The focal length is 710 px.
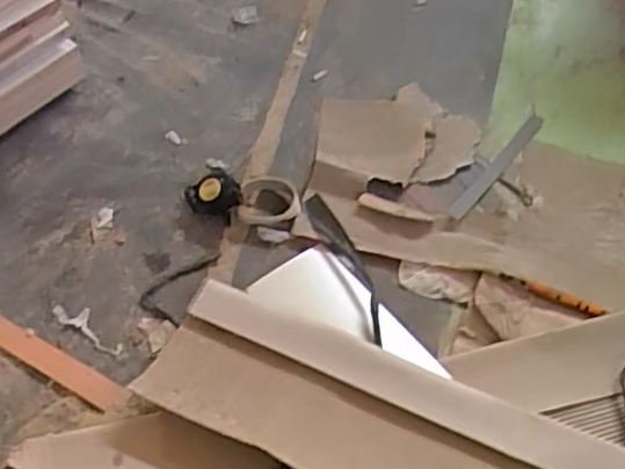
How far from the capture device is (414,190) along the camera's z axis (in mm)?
1074

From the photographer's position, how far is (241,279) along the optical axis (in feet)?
3.24

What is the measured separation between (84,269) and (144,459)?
317mm

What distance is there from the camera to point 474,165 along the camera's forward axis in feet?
3.59

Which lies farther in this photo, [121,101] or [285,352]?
[121,101]

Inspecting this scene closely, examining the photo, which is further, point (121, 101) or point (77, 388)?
point (121, 101)

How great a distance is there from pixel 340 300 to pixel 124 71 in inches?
21.62

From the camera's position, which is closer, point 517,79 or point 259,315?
point 259,315

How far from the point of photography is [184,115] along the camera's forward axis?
1.12 metres

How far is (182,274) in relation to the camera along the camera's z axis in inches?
39.12

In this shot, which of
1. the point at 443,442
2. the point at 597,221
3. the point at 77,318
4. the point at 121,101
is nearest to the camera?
the point at 443,442

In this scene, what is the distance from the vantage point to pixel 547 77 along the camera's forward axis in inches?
47.18

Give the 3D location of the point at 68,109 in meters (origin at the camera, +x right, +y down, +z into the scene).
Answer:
(-0.390, -0.200, 1.127)

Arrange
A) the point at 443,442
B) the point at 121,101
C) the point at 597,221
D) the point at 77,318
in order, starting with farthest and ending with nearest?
the point at 121,101, the point at 597,221, the point at 77,318, the point at 443,442

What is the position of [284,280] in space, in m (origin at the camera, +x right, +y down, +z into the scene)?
(-0.039, 0.063, 0.988)

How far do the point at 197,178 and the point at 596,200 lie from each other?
0.59m

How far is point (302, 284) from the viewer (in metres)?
0.99

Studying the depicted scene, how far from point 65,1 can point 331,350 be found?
30.57 inches

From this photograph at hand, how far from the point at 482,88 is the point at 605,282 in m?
0.37

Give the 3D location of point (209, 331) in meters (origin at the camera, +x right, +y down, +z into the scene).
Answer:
(-0.132, 0.124, 0.905)

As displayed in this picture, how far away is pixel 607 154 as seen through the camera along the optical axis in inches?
44.10

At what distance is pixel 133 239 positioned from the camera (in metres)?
1.02

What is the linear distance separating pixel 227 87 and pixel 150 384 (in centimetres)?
52.7
